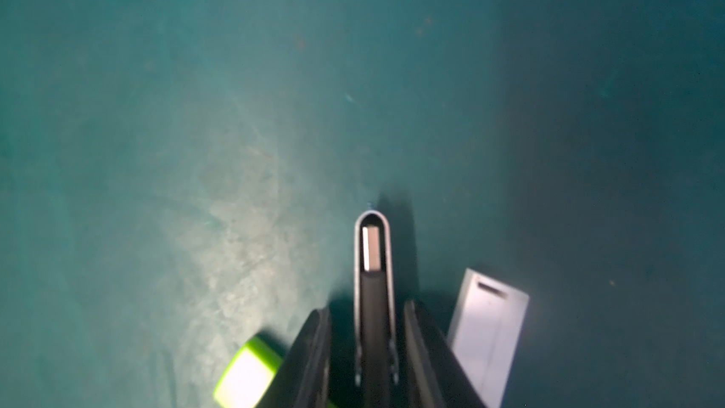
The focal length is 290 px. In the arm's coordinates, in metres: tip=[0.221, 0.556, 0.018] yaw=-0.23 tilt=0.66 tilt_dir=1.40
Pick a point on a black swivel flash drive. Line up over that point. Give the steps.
Black swivel flash drive: pixel (372, 300)
Going straight down, the gripper lands at: (360, 332)
Offset right in the image ≈ 0.004 m
Offset up in the image ≈ 0.011 m
Image right, in the arm's axes = (cos(yaw), sin(yaw)) = (cos(-0.23), sin(-0.23)) = (0.974, -0.228)
Image up, in the arm's axes = (-sin(yaw), cos(yaw)) = (0.228, 0.974)
Move = offset right * image right + offset up * image up = 0.004 * (0.974, -0.228) + 0.011 * (0.228, 0.974) = (0.006, 0.010) m
Goal = tip + move = (0.221, 0.556) + (0.006, 0.010) = (0.227, 0.566) m
Distance to move = sqrt(0.006^2 + 0.010^2) = 0.012 m
Lined up before moving (within 0.02 m)? 0.012 < 0.02, so yes
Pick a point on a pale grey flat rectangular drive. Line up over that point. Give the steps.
Pale grey flat rectangular drive: pixel (488, 334)
Going straight down, the gripper lands at: (360, 332)
Offset right in the image ≈ 0.042 m
Offset up in the image ≈ 0.001 m
Image right, in the arm's axes = (cos(yaw), sin(yaw)) = (cos(-0.23), sin(-0.23)) = (0.974, -0.228)
Image up, in the arm's axes = (-sin(yaw), cos(yaw)) = (0.228, 0.974)
Move = offset right * image right + offset up * image up = 0.042 * (0.974, -0.228) + 0.001 * (0.228, 0.974) = (0.041, -0.009) m
Goal = tip + move = (0.221, 0.556) + (0.041, -0.009) = (0.262, 0.547) m
Distance to move = sqrt(0.041^2 + (-0.009)^2) = 0.042 m
Lined up before moving (within 0.02 m)? 0.042 >= 0.02, so no
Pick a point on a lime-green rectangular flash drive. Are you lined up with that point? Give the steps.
Lime-green rectangular flash drive: pixel (245, 381)
Going straight down, the gripper lands at: (360, 332)
Offset right in the image ≈ -0.036 m
Offset up in the image ≈ -0.013 m
Image right, in the arm's axes = (cos(yaw), sin(yaw)) = (cos(-0.23), sin(-0.23)) = (0.974, -0.228)
Image up, in the arm's axes = (-sin(yaw), cos(yaw)) = (0.228, 0.974)
Move = offset right * image right + offset up * image up = -0.036 * (0.974, -0.228) + (-0.013) * (0.228, 0.974) = (-0.038, -0.004) m
Goal = tip + move = (0.221, 0.556) + (-0.038, -0.004) = (0.183, 0.552) m
Distance to move = sqrt((-0.038)^2 + (-0.004)^2) = 0.038 m
Lined up (within 0.02 m)? 0.038 >= 0.02, so no
